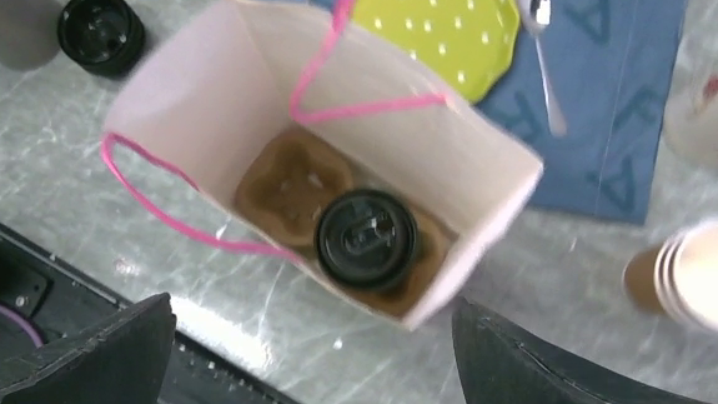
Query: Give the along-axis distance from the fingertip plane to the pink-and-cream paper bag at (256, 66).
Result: 0.239 metres
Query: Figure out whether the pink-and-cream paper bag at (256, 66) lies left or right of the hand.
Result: Left
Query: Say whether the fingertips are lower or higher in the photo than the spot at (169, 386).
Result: Higher
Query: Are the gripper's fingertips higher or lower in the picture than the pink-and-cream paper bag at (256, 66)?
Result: Lower
